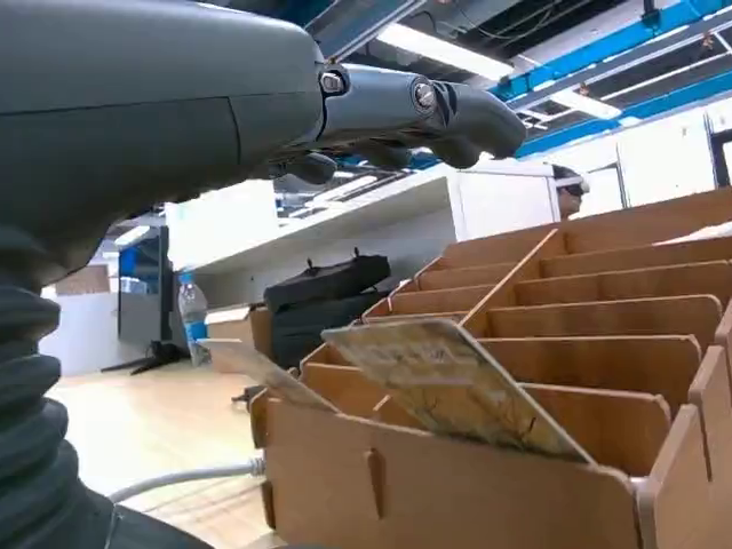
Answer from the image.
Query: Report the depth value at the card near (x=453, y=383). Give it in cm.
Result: Close to 12.1 cm.
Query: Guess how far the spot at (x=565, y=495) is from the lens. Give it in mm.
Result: 120 mm from the camera.
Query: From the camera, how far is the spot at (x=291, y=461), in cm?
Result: Somewhere near 24.0 cm.
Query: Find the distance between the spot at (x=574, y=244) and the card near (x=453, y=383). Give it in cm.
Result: I get 17.9 cm.
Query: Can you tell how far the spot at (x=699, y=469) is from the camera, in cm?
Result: It's roughly 11.5 cm from the lens.
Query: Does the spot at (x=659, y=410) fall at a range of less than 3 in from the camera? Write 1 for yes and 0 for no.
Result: 0
